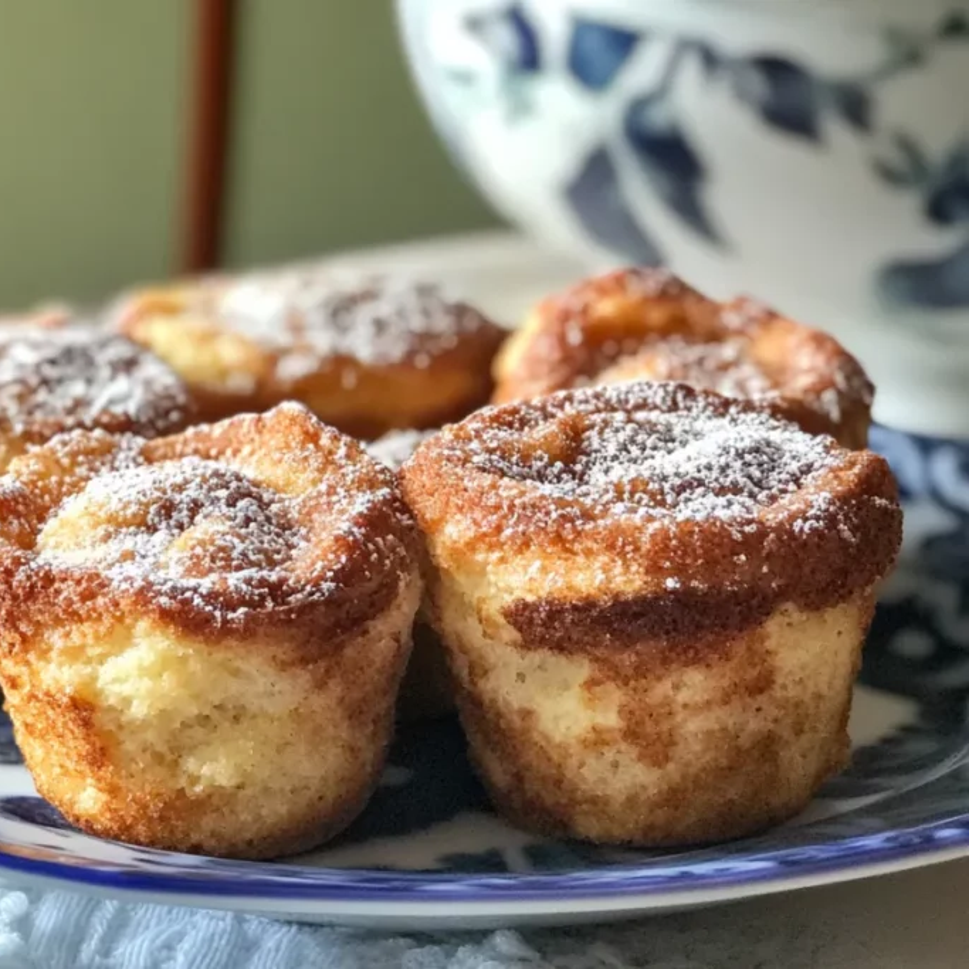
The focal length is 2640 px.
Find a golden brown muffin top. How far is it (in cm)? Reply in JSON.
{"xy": [664, 495], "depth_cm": 38.0}
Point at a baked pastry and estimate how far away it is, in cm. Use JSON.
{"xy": [651, 605], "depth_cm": 36.7}
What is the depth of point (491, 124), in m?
0.523
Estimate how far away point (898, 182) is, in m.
0.478
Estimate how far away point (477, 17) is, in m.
0.515
